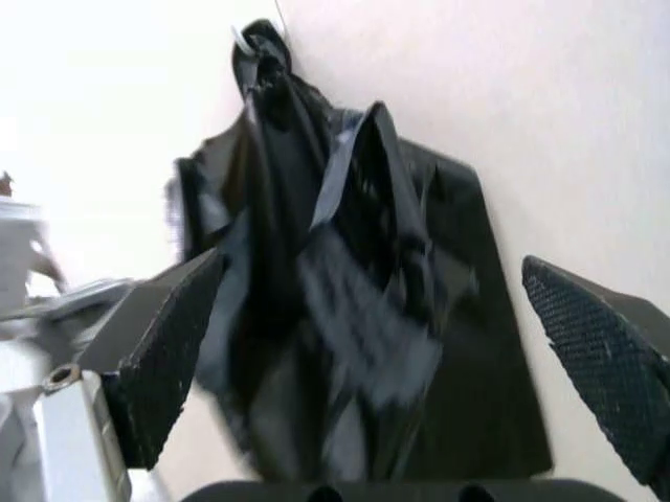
**Camera-to-surface at (552,92) range? A rough figure will do.**
243 millimetres

**Let me know how far beyond the surface at (512,89) the surface at (59,172) sits along the viewing direction. A rough figure will do.**
247 millimetres

**Is it the surface at (35,133) or the surface at (497,191) that's farther from the camera?**
The surface at (35,133)

**Need depth of the surface at (462,176) from the camera. A rough figure will do.**
260 millimetres

**What distance separates the surface at (546,406) from the camera? A rough figure will do.**
307 millimetres

